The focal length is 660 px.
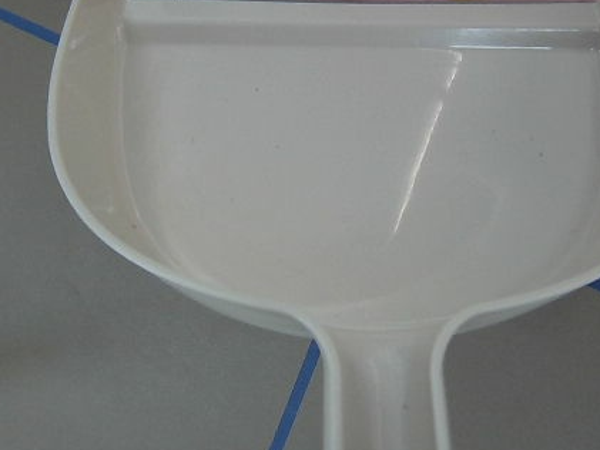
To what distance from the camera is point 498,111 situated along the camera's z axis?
0.782 ft

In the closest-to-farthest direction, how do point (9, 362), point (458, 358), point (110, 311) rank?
1. point (458, 358)
2. point (110, 311)
3. point (9, 362)

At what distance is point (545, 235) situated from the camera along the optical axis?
21.9cm

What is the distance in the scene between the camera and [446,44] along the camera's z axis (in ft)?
0.810

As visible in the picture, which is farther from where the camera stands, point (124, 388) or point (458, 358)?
point (124, 388)

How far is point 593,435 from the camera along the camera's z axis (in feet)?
1.381

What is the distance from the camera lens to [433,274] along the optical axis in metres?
0.216

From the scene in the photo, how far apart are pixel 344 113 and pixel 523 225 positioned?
75 mm

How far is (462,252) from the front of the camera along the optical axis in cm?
22.0

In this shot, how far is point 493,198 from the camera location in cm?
22.8

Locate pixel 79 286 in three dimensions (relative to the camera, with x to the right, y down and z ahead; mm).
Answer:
(-188, 52, 584)

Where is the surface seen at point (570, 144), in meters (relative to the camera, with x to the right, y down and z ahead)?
(0.097, -0.029, 0.232)

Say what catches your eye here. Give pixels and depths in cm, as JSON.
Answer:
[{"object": "empty beige plastic dustpan", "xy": [371, 173], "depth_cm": 23.3}]

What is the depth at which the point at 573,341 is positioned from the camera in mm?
420

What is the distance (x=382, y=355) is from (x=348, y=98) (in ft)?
0.390

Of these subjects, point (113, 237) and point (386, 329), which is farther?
point (113, 237)

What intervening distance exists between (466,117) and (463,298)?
0.231 ft

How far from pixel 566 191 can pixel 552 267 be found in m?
0.031
